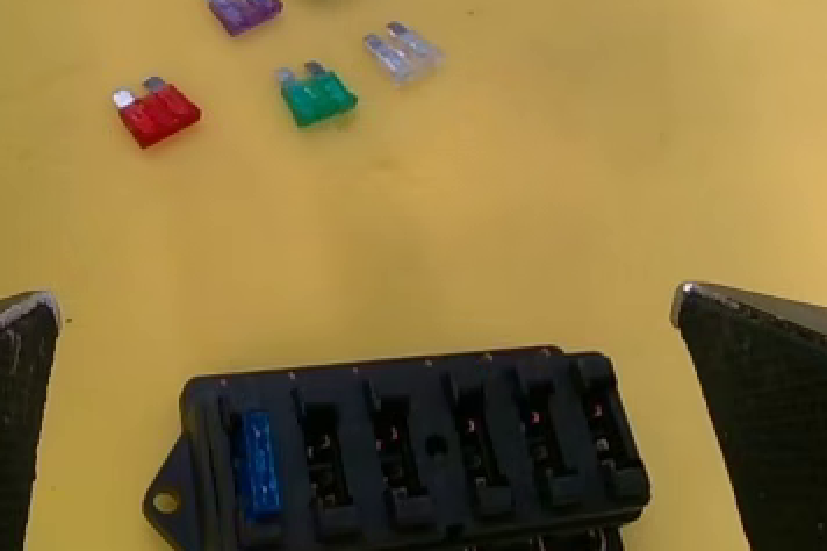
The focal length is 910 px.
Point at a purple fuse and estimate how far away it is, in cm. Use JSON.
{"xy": [242, 3], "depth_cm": 26.2}
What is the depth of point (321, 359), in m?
0.218
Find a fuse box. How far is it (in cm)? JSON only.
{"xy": [412, 475], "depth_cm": 18.0}
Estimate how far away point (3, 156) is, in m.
0.224
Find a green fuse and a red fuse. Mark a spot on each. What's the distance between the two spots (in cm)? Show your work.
Green fuse: at (317, 96), depth: about 24.8 cm
Red fuse: at (159, 112), depth: about 23.5 cm
Difference across the image: about 4.2 cm
Depth difference = 24.8 - 23.5 = 1.3 cm
Total distance = sqrt(difference across the image^2 + depth difference^2) = sqrt(4.2^2 + 1.3^2) = 4.4 cm
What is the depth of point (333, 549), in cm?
17.1
